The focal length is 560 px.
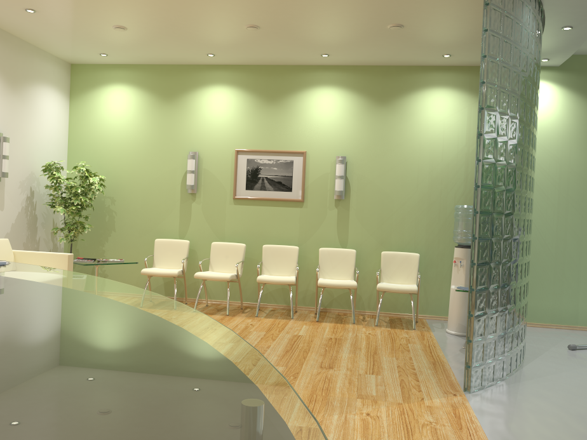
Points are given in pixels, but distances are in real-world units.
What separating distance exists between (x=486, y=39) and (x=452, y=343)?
3248mm

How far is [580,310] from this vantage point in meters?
7.24

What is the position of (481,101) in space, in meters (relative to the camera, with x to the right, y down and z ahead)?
(1.45, -0.91, 4.37)

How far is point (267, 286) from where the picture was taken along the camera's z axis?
779 cm

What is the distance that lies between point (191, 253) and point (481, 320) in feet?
15.0

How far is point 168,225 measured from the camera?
7984 mm

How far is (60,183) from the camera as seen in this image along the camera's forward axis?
728cm

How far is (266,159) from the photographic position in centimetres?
778

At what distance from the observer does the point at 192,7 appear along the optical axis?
5.67 m

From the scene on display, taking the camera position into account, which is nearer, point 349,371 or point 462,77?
point 349,371

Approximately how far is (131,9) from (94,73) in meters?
2.64

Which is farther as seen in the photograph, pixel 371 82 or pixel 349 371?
pixel 371 82

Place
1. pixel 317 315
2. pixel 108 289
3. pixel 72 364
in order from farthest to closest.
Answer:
pixel 317 315 > pixel 108 289 > pixel 72 364

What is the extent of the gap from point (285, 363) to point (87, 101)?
5244mm

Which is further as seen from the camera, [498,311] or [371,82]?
[371,82]

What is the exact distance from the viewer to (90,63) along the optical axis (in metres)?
8.11

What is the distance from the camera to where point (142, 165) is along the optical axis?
8030 mm

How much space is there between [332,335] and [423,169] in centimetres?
266

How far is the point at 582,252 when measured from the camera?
23.7 feet

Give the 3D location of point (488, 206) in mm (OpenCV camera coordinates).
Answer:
(1524, -109, 4440)

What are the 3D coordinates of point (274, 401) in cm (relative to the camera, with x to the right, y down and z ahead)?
(-2, 19, 60)

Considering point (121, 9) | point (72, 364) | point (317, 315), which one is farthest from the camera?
point (317, 315)

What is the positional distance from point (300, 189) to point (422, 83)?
2.14 m
